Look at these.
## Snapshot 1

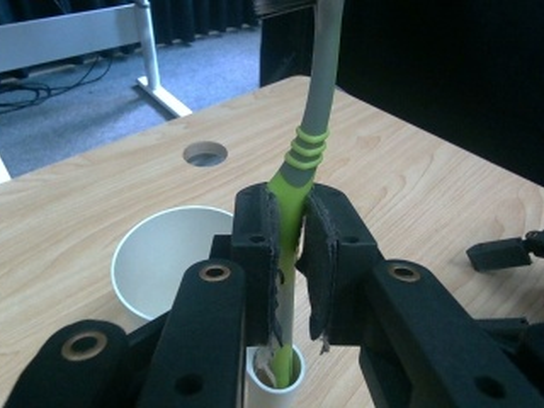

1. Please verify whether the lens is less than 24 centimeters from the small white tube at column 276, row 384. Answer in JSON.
{"value": true}
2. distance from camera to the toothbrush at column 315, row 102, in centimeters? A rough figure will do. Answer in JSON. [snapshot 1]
{"value_cm": 9}
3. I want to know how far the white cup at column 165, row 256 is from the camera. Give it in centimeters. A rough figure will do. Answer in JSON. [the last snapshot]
{"value_cm": 22}
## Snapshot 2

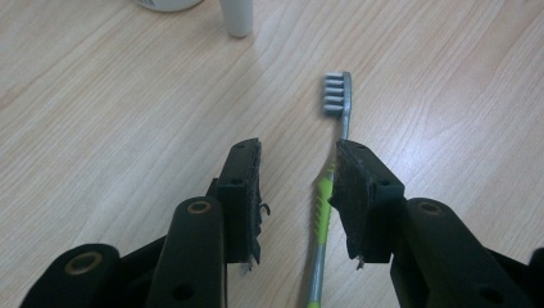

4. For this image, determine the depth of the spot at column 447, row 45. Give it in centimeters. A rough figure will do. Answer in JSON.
{"value_cm": 19}
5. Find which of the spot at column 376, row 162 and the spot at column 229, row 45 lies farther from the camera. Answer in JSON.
{"value": "spot at column 229, row 45"}
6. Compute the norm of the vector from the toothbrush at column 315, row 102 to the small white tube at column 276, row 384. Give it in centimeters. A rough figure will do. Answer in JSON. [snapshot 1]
{"value_cm": 10}
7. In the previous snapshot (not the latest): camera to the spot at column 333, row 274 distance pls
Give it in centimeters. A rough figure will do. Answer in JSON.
{"value_cm": 8}
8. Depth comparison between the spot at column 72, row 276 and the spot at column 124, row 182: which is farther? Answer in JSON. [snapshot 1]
{"value": "spot at column 124, row 182"}
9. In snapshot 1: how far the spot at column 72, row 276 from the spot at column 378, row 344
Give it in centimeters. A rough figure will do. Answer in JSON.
{"value_cm": 28}
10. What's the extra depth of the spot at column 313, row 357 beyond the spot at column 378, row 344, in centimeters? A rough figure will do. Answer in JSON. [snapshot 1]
{"value_cm": 18}
